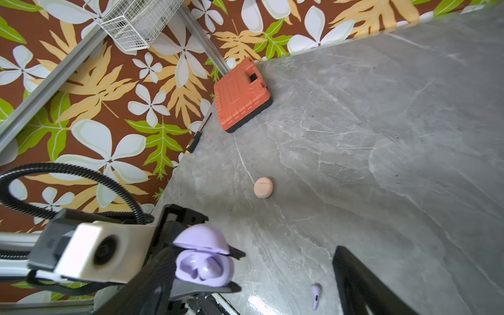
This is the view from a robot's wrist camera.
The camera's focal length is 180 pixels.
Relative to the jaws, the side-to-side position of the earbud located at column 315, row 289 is 11 centimeters to the right.
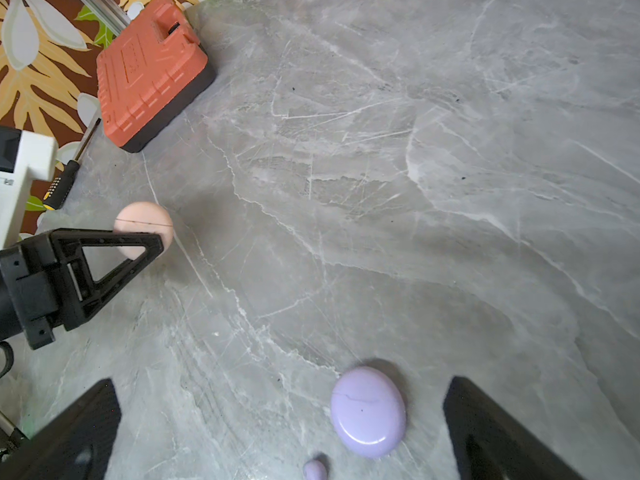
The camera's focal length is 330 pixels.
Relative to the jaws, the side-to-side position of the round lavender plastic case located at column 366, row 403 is 6 centimeters to the right.
